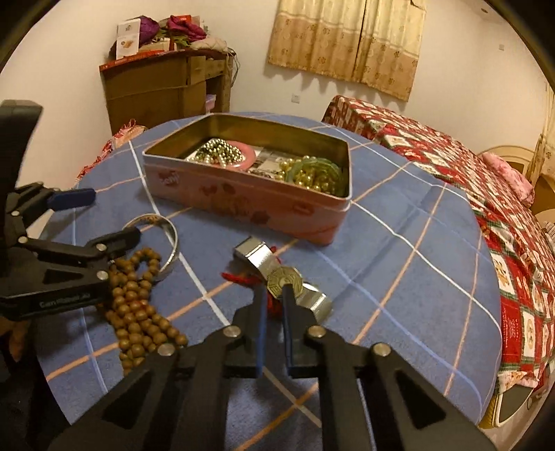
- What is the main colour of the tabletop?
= Blue
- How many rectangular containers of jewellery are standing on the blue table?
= One
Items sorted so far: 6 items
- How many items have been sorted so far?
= So far, 6 items have been sorted.
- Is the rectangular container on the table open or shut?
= Open
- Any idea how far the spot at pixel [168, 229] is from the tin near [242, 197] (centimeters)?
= 7.2
